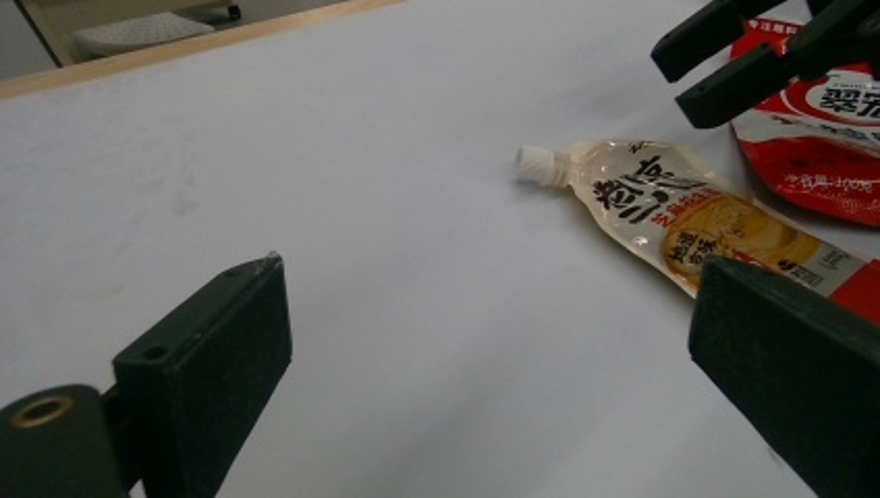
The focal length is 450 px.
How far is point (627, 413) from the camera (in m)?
0.162
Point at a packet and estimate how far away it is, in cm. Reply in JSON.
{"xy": [665, 204], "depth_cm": 21.9}
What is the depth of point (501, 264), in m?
0.210
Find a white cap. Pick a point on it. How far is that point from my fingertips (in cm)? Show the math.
Where the fingertips would meet: pixel (479, 278), depth ≈ 11.4 cm
White cap: pixel (538, 169), depth ≈ 23.5 cm
Ahead = object depth - fingertip depth = 23.5 - 11.4 = 12.1 cm
Right of the fingertips ≈ 4.1 cm
Down from the fingertips ≈ -4.9 cm
Total distance = √(ahead² + right² + down²) = √(12.1² + 4.1² + (-4.9)²) = 13.7 cm
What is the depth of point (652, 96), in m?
0.315
